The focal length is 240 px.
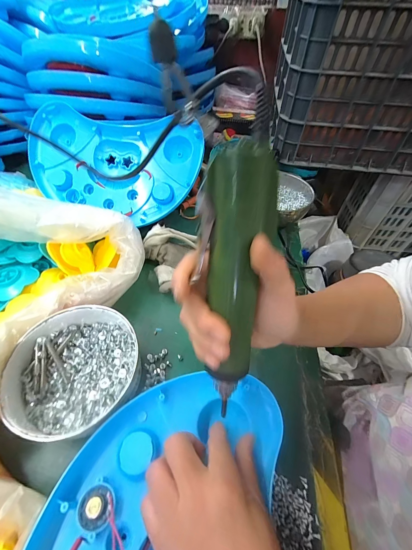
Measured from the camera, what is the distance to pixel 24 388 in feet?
0.92

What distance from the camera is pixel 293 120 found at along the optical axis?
0.51 m

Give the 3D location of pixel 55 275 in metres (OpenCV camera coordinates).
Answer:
(-0.231, 0.001, 0.375)

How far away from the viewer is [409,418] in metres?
0.17

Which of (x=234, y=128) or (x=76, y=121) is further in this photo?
(x=234, y=128)

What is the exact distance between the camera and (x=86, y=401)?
28.3 centimetres

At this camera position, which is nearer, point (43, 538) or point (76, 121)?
point (43, 538)

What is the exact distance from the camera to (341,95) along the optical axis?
1.540ft

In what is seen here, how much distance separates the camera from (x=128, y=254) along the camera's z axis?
1.173 feet

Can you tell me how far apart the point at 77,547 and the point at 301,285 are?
1.338ft

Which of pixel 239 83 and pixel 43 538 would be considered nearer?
pixel 43 538

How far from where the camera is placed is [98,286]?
33.4cm

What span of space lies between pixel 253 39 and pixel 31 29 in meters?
0.57

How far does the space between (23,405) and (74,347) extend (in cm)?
7.7

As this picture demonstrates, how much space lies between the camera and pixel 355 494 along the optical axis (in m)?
0.23

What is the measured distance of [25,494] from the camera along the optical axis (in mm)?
205

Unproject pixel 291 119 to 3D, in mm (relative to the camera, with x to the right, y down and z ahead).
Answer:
(182, -330, 516)

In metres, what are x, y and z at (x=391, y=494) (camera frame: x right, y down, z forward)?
(0.133, 0.158, 0.175)

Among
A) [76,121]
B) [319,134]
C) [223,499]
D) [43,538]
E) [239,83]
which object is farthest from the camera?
[239,83]

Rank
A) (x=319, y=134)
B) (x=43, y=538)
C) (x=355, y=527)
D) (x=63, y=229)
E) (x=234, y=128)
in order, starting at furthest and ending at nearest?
(x=234, y=128) → (x=319, y=134) → (x=63, y=229) → (x=355, y=527) → (x=43, y=538)

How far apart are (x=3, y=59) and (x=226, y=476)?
809mm

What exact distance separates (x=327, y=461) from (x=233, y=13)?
3.134ft

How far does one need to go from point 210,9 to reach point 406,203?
0.75 metres
